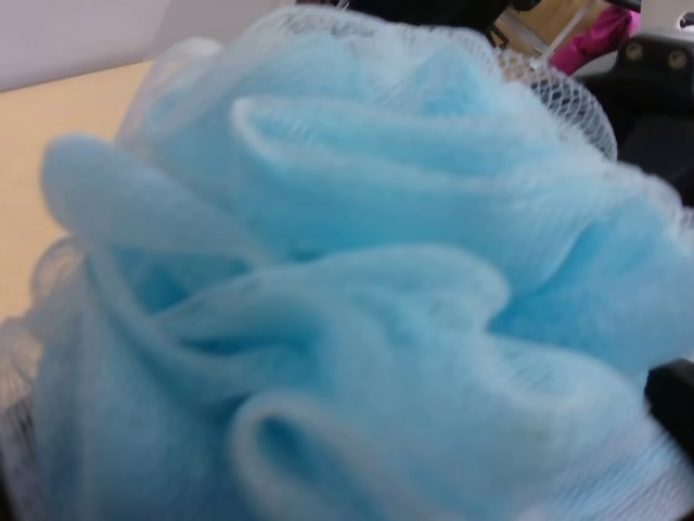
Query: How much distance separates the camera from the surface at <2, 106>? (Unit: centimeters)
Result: The surface at <2, 106> sits 56.6 centimeters from the camera.
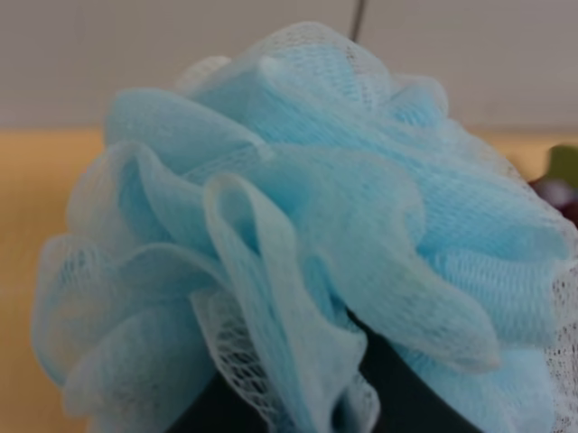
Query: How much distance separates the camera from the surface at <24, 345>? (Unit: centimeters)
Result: The surface at <24, 345> sits 27.4 centimeters from the camera.
